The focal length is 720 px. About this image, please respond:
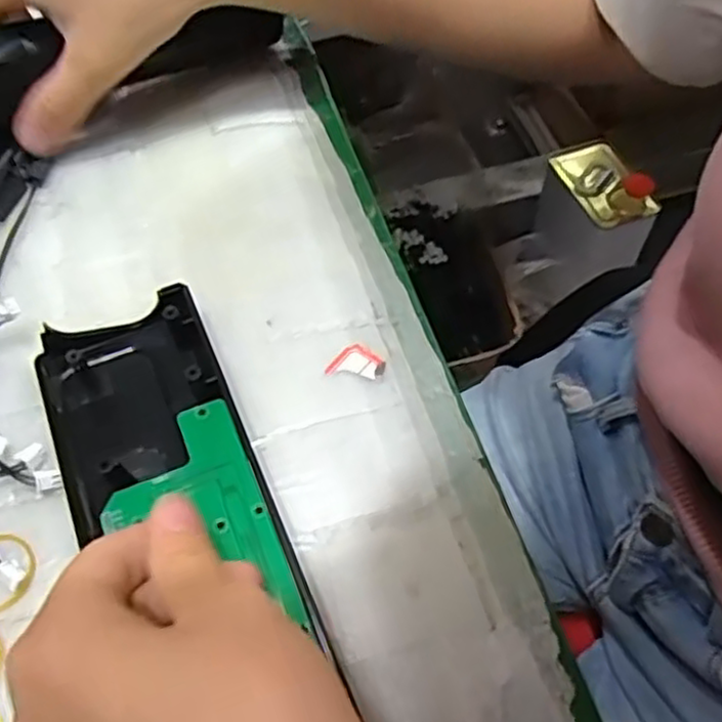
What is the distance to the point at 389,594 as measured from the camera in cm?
23.8

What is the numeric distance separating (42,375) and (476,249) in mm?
926

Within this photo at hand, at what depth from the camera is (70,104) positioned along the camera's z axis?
338 mm

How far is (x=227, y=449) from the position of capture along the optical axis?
0.25m

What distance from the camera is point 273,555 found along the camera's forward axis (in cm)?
23.3

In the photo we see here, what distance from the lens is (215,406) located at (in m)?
0.26

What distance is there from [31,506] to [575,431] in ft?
1.06

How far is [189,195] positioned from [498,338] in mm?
829

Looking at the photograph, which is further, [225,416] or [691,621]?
[691,621]

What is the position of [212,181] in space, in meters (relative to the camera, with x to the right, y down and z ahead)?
(-0.073, -0.086, 0.360)

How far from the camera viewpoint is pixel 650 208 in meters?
1.07

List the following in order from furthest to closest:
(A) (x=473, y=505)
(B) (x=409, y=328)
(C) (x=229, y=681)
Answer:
1. (B) (x=409, y=328)
2. (A) (x=473, y=505)
3. (C) (x=229, y=681)

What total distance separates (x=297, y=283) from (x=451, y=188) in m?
0.96

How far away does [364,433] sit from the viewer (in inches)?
10.81

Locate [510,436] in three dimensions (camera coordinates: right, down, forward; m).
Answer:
(0.104, 0.055, 0.504)

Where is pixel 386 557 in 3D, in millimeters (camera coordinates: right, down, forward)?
(9, 70, 246)

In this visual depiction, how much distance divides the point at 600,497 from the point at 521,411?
0.326 ft

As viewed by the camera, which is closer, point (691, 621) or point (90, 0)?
point (90, 0)

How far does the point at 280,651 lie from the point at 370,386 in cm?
14.0

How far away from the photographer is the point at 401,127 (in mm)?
1025

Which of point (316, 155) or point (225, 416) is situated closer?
point (225, 416)

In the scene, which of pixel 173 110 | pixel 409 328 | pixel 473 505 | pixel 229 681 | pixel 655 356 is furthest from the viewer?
pixel 173 110

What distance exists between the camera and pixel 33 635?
6.18 inches
